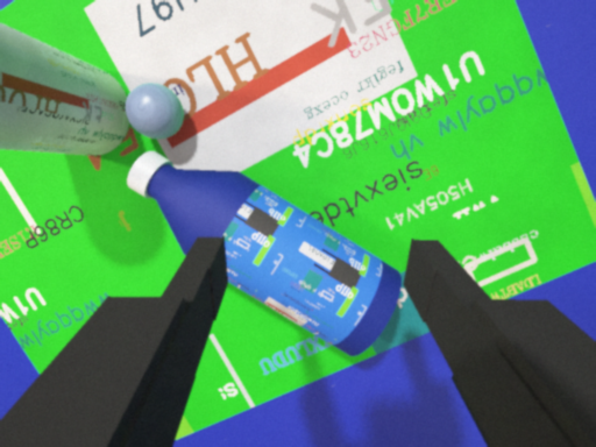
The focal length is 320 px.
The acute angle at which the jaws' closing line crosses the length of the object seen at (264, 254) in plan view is 31°.
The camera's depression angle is 80°.
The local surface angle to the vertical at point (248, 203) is 44°.
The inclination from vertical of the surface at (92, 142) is 0°.
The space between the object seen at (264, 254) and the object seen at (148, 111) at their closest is 12 mm.
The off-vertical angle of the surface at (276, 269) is 89°.
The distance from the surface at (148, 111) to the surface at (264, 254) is 124 mm.
